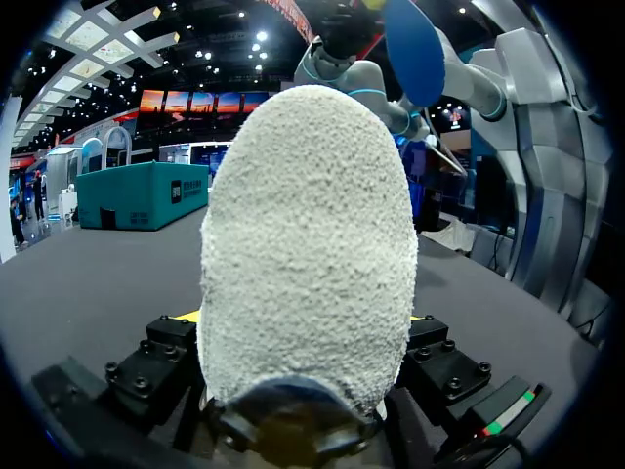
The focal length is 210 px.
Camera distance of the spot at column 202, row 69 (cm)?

It's about 385.9 cm away.

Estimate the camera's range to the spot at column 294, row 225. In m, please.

I'd say 0.051 m.

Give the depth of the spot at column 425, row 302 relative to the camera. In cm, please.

Maybe 17.8 cm.

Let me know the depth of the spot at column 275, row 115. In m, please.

Its depth is about 0.053 m.

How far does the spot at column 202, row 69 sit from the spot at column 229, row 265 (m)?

6.618 m

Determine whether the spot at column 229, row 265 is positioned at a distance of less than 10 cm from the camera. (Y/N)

Y.

